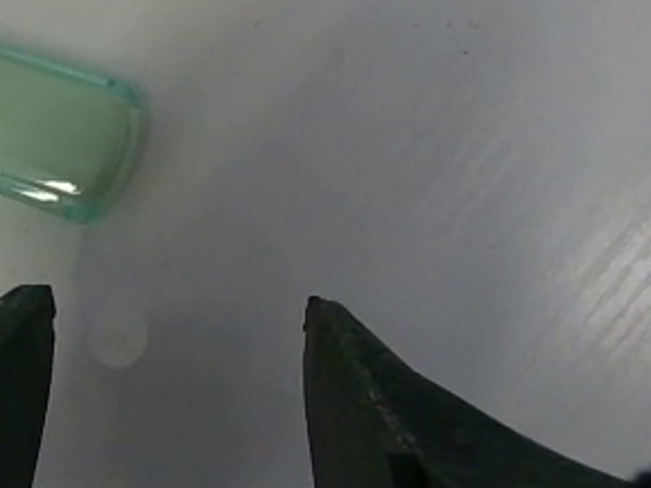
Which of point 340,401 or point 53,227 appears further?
point 53,227

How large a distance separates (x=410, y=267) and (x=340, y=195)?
0.064 ft

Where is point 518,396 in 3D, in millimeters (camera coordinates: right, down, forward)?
(37, 29, 179)

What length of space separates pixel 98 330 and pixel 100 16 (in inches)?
2.36

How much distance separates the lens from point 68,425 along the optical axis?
0.16 m

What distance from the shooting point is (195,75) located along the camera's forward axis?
0.552 ft

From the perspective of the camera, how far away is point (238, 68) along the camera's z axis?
17.0 centimetres

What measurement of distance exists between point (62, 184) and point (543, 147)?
9.4cm

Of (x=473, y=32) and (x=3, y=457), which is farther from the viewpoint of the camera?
(x=473, y=32)

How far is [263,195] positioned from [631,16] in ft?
0.27

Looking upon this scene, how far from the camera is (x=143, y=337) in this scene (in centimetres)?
16.6

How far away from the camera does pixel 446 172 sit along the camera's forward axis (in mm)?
177

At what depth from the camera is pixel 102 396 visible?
0.538 ft

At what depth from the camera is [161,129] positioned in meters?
0.17

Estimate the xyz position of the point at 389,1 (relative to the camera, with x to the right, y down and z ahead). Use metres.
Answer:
(0.012, -0.048, 0.176)

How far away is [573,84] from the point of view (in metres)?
0.18

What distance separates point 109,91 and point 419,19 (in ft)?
0.21

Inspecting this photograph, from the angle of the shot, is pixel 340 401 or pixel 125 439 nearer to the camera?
pixel 340 401

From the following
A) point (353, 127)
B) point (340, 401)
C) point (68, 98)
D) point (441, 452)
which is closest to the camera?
point (441, 452)

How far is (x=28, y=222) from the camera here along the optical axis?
16.2cm

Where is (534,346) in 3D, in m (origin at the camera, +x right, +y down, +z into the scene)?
(0.040, 0.020, 0.180)

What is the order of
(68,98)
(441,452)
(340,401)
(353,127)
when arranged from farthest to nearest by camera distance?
(353,127), (68,98), (340,401), (441,452)
